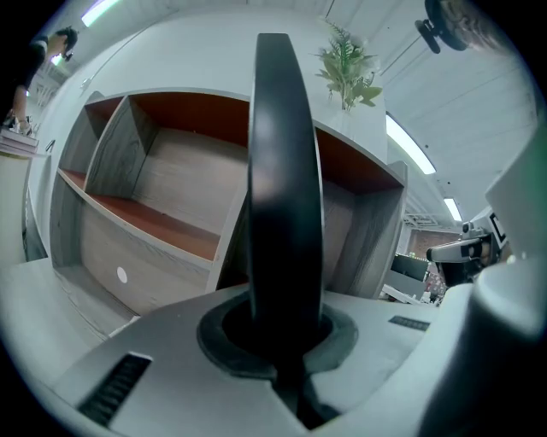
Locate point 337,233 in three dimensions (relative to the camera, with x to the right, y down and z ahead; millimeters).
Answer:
(155, 37, 294)

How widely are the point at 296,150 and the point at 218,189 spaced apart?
245 millimetres

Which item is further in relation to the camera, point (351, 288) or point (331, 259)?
point (331, 259)

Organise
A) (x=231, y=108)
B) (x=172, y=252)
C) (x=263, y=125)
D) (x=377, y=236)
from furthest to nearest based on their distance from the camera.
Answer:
(x=377, y=236) → (x=231, y=108) → (x=172, y=252) → (x=263, y=125)

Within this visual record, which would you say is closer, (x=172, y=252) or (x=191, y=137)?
(x=172, y=252)

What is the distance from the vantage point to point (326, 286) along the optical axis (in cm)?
28.9

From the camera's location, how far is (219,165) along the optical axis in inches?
10.29

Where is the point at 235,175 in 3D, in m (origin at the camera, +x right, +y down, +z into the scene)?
(-0.082, -0.094, 0.267)

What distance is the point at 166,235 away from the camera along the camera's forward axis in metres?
0.148

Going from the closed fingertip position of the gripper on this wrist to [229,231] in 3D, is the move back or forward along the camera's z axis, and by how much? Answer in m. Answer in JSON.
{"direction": "forward", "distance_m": 0.027}

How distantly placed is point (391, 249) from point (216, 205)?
1.126 ft

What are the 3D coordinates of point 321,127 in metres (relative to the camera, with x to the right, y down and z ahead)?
(0.066, -0.124, 0.149)

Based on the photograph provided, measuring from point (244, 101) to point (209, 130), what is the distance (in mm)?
137

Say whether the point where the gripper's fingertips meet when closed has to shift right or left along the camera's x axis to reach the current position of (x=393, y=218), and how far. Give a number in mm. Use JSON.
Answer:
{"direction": "right", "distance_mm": 207}

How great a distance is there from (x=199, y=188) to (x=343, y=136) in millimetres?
285

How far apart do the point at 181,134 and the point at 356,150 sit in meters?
0.373

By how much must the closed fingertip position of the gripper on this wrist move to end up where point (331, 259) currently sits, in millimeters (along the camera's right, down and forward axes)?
(134, 46, 183)

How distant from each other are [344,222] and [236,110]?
32.2cm

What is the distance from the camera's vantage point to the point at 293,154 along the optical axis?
56 mm

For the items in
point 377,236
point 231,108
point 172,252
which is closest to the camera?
point 172,252

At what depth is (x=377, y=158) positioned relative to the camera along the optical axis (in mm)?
161

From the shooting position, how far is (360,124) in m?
0.305

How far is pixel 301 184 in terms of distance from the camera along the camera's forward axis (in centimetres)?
5.4

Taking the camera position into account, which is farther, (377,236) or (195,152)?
(195,152)

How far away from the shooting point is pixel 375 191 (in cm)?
23.7

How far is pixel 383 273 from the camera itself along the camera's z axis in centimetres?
17.0

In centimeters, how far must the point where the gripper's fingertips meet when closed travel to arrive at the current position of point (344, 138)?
19.6
